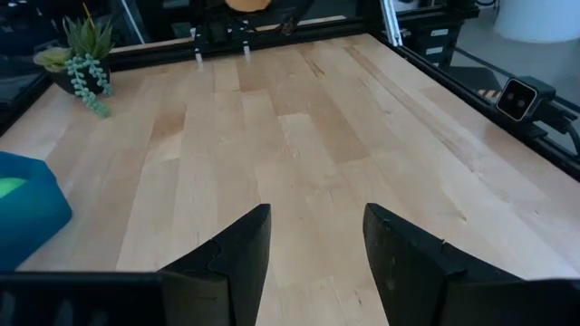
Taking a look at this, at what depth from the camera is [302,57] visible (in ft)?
2.006

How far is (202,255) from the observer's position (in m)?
0.066

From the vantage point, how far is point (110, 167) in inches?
14.75

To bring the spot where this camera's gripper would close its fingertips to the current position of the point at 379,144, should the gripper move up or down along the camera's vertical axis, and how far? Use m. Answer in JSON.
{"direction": "up", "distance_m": 0.046}

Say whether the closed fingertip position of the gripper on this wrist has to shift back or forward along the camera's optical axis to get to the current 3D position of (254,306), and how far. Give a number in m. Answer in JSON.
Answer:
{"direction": "back", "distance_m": 0.030}

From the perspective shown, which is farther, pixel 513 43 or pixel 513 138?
pixel 513 43

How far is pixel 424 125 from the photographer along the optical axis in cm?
39.4

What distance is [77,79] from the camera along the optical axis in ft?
1.629

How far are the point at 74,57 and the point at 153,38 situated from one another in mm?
453

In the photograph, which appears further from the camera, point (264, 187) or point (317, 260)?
point (264, 187)

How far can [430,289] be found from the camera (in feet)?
0.207

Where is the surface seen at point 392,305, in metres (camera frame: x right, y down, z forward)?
(0.028, 0.039, 0.082)

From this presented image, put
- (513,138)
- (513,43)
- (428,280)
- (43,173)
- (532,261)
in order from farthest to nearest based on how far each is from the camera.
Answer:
1. (513,43)
2. (513,138)
3. (43,173)
4. (532,261)
5. (428,280)

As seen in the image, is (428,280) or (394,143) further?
(394,143)

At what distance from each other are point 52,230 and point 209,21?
50.5cm

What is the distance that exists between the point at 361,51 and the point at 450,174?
0.387 m

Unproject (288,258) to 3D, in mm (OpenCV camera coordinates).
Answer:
(-4, 81, 257)

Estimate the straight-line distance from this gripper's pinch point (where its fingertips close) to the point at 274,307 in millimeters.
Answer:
150

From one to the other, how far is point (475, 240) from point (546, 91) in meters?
0.215

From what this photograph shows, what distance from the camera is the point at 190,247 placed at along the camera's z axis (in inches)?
10.81

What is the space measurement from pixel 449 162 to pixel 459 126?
81 millimetres

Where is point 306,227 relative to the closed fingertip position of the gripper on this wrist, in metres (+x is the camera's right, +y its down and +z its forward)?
(0.003, 0.040, 0.172)

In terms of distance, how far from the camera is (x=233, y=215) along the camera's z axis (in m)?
0.300

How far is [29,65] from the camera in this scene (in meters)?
2.515

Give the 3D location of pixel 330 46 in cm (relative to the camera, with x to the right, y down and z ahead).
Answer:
(8.3, -26.3, 64.6)

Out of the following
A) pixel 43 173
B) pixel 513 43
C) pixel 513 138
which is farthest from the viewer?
pixel 513 43

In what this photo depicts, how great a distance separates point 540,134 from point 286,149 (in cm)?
30.9
